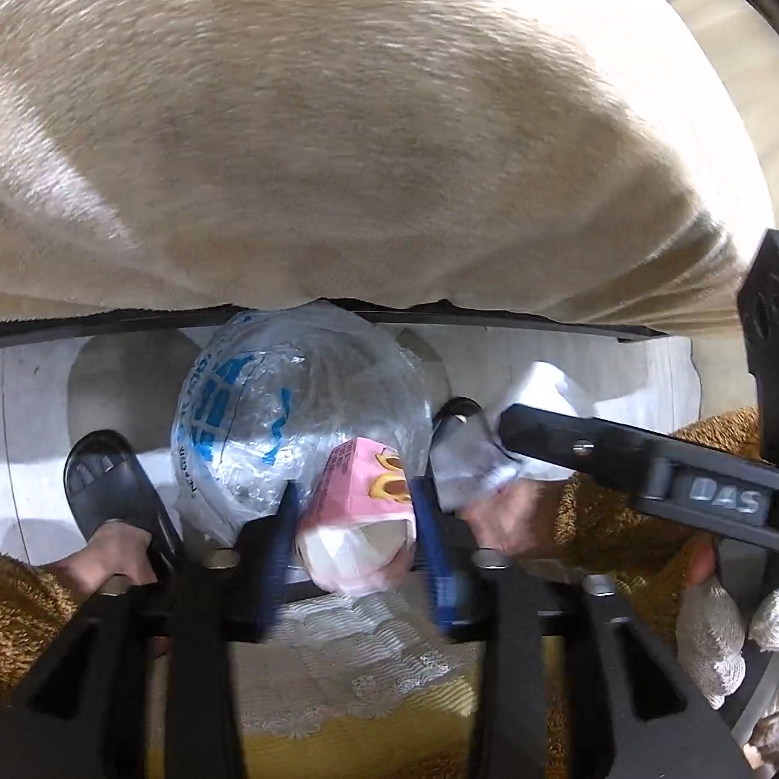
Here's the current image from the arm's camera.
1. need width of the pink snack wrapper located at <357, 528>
3.1 centimeters
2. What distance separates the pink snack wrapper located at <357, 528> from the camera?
9.5 centimeters
